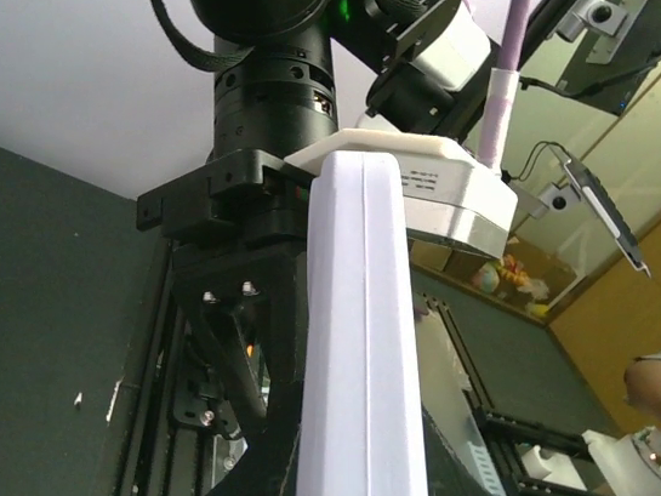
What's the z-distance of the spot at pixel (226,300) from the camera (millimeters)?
185 millimeters

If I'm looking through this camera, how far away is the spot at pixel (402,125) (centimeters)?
46.4 centimeters

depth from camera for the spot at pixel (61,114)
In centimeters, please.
67.8 centimeters

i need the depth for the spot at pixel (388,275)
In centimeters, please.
7.7 centimeters

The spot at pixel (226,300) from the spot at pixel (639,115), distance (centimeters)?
308.0 centimeters

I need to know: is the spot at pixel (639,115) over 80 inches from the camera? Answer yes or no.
yes

